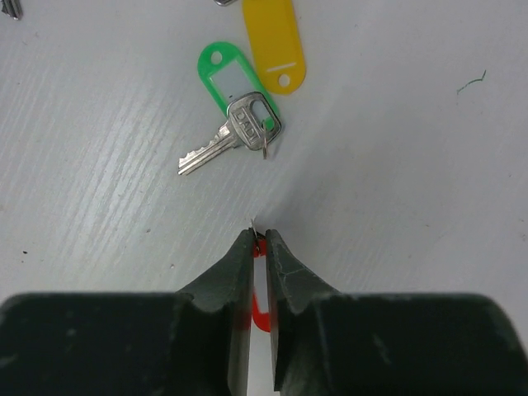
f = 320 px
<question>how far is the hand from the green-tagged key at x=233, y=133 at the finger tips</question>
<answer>approximately 49mm</answer>
